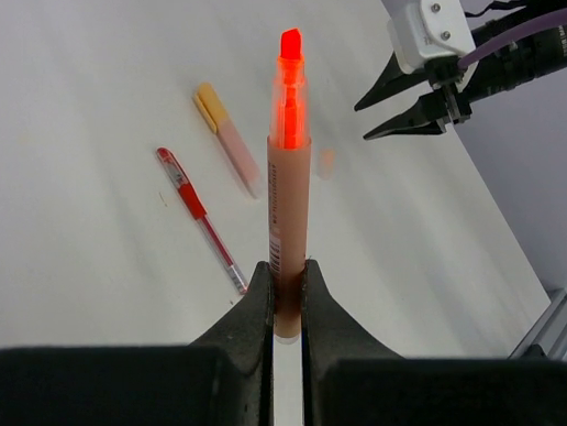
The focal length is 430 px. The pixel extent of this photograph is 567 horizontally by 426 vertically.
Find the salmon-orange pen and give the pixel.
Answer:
(288, 188)

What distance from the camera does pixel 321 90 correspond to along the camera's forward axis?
54.4cm

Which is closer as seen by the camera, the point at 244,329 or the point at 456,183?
the point at 244,329

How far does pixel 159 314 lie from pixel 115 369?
28.4 centimetres

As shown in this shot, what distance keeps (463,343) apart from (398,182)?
8.36 inches

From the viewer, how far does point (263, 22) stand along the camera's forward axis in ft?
1.740

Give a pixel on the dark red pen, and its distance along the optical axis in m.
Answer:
(199, 215), 0.351 m

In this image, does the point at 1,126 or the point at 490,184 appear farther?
the point at 490,184

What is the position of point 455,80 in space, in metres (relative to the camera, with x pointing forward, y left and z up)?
(0.313, -0.126, 0.097)

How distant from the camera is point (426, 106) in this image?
1.120 feet

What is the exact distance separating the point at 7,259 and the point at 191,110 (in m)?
0.203

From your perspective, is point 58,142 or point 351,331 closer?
point 351,331

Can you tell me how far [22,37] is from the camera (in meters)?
0.331

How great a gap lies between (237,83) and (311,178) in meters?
0.127

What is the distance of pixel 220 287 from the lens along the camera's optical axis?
34.0cm

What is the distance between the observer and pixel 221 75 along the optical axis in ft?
1.460

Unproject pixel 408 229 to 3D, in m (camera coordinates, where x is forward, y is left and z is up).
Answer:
(0.529, -0.154, -0.020)

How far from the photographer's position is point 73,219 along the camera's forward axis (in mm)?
295

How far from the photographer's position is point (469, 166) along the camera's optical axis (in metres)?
0.719
